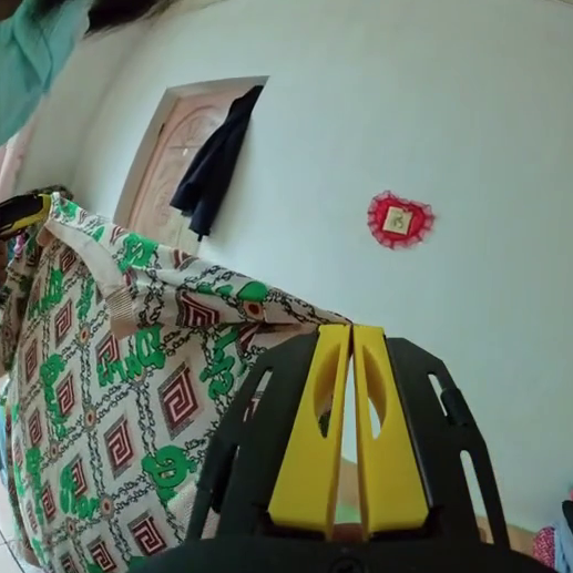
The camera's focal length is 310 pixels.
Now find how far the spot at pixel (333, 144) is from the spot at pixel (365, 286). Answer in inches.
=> roughly 29.2 in
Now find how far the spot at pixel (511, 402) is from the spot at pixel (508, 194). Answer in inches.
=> roughly 34.6 in
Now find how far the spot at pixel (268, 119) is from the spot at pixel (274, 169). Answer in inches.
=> roughly 13.9 in
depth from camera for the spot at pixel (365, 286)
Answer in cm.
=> Roughly 134.0 cm.
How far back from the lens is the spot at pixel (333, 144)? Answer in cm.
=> Depth: 149.6 cm.
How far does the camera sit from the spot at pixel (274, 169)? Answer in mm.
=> 1660 mm, roughly.
